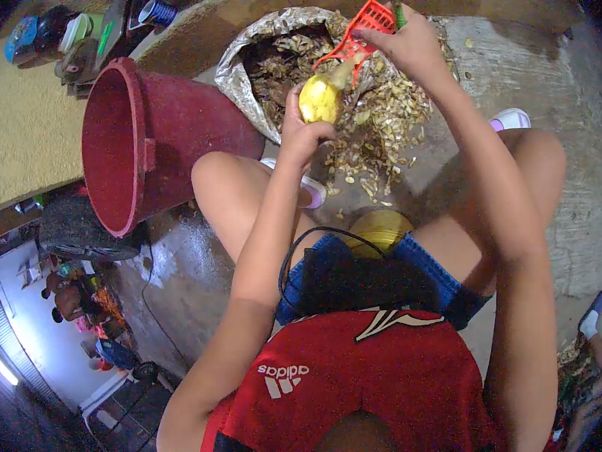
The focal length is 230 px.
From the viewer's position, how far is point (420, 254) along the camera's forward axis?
0.335 metres

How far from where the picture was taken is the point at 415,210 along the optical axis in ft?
2.290

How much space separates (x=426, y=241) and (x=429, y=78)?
659 millimetres

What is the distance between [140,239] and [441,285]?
1.591 m

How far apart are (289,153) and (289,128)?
0.041m

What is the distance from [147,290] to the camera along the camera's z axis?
1.445m

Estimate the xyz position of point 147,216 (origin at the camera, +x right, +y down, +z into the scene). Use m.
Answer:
(-0.926, -0.053, 1.182)

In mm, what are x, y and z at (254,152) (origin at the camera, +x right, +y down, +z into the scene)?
(-141, -225, 680)

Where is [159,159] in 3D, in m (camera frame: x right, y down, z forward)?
(-0.732, -0.341, 1.009)

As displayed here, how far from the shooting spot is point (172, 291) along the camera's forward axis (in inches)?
51.60

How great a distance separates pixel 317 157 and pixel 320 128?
475mm

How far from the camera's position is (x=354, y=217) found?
778mm

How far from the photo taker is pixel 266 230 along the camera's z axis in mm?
325

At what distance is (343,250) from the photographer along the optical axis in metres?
0.404

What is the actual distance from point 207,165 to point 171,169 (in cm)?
83.4

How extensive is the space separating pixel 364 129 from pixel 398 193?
23.2 cm

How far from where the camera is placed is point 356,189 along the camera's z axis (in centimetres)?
74.1

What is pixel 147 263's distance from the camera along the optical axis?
4.315ft
